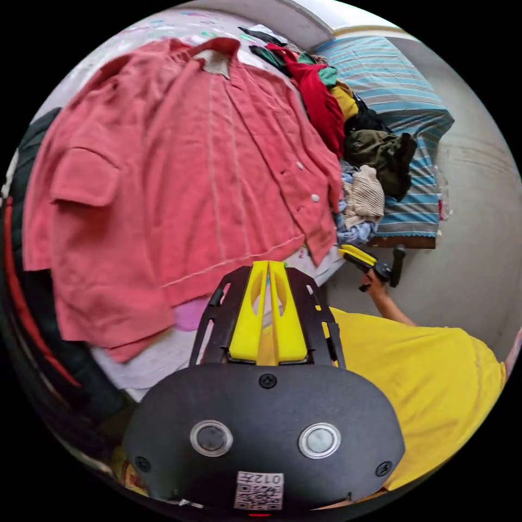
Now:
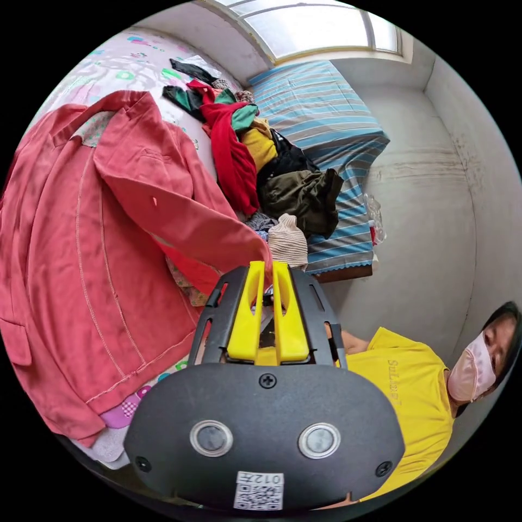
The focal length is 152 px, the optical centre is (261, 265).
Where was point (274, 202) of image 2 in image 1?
[357, 152]
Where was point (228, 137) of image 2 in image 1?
[320, 89]
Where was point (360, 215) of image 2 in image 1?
[430, 185]
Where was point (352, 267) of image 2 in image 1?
[418, 236]
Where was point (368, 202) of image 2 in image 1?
[438, 175]
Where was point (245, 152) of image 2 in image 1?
[336, 104]
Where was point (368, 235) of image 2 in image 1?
[436, 206]
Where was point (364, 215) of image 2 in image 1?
[434, 185]
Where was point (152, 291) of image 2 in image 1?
[268, 189]
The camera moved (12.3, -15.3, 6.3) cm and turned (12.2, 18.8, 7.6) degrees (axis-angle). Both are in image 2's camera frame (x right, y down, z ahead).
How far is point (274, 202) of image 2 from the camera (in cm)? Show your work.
In image 1: (357, 152)
Lens distortion: too large to triangulate
Estimated depth ≈ 71.3 cm
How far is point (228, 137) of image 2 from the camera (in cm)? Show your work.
In image 1: (320, 89)
Lens distortion: too large to triangulate
Estimated depth ≈ 42.4 cm
